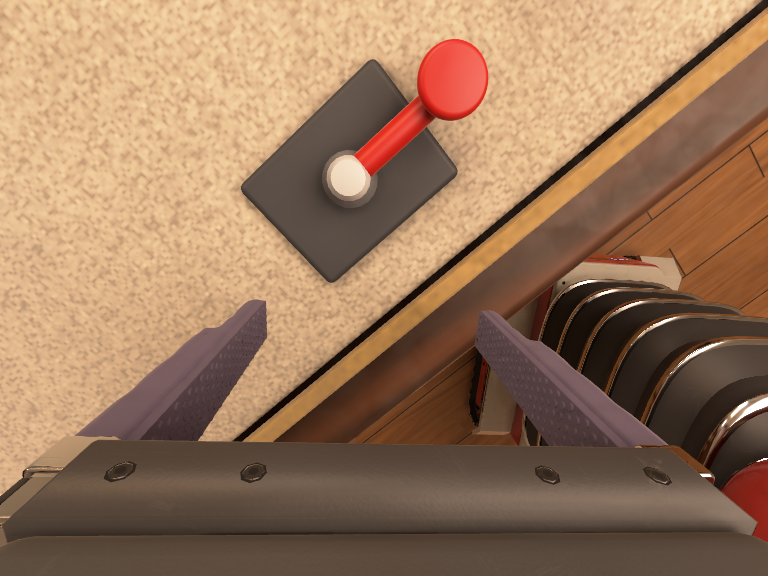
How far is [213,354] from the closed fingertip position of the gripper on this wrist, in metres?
0.10

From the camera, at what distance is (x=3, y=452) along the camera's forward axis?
27.1 cm

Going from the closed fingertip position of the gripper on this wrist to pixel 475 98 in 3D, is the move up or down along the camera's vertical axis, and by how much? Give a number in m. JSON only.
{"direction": "up", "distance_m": 0.122}

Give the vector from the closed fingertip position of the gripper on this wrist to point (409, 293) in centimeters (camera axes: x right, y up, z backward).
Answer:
(2.5, 1.8, -4.8)

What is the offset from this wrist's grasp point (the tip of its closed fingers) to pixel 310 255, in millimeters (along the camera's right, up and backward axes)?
(-45, 44, -27)

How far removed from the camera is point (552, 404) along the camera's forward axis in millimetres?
127

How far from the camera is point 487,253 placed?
235 mm

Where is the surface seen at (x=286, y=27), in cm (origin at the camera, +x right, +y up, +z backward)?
(-5.9, 15.7, -20.3)

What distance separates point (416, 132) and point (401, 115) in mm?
12

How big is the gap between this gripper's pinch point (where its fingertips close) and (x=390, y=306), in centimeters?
5.1

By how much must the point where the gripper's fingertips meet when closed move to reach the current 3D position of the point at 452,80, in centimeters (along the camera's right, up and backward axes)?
(4.2, 13.0, 3.1)

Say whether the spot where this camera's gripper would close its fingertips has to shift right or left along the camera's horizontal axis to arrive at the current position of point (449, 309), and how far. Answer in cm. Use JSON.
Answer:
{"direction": "right", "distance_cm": 5.8}

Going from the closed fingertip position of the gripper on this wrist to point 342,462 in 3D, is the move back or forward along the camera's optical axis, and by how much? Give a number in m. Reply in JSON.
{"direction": "back", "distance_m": 0.139}

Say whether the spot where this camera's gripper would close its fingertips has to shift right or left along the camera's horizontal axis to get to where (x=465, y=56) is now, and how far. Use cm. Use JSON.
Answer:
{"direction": "right", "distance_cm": 4.8}

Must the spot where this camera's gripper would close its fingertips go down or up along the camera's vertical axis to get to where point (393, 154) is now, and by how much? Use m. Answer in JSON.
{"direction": "up", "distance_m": 0.100}

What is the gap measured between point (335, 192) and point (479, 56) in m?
0.10

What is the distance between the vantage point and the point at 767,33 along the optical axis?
0.21 m

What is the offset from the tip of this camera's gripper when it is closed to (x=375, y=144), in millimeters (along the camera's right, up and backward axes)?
(1, 104, 15)

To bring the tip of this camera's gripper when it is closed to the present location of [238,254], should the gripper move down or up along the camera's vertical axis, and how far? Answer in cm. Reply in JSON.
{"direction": "up", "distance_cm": 4.6}
